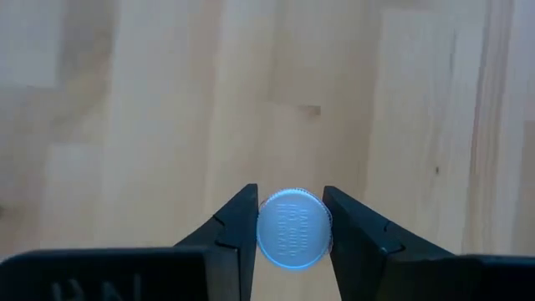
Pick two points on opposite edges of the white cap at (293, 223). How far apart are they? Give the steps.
Actual size ≈ 2.7 cm
Edges: (293, 188), (293, 269)
Size in pixels = 269 − 188 = 81 px
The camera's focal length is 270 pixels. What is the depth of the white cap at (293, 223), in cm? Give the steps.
Distance = focal length × actual size / size in pixels = 270 × 2.7 / 81 = 9.0 cm
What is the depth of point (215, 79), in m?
0.240
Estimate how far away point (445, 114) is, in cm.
24.4
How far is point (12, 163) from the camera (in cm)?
23.6
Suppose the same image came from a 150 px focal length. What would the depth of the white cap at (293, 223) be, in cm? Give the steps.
Distance = focal length × actual size / size in pixels = 150 × 2.7 / 81 = 5.0 cm
